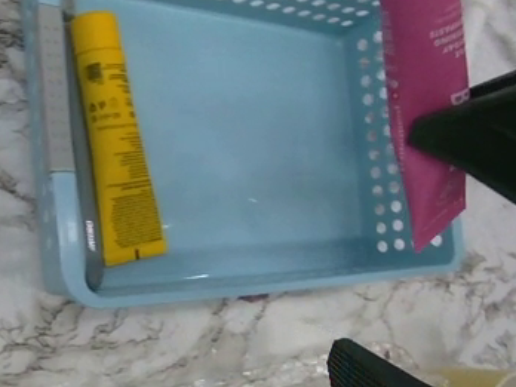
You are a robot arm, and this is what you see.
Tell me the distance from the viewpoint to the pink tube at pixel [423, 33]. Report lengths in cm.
23.3 cm
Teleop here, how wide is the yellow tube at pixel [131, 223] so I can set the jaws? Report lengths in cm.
3.0 cm
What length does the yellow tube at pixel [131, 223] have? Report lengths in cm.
14.8 cm
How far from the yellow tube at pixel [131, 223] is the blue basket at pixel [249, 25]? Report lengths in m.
0.190 m
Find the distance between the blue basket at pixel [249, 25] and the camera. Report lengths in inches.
17.0 in
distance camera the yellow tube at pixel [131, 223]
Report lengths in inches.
14.2 in
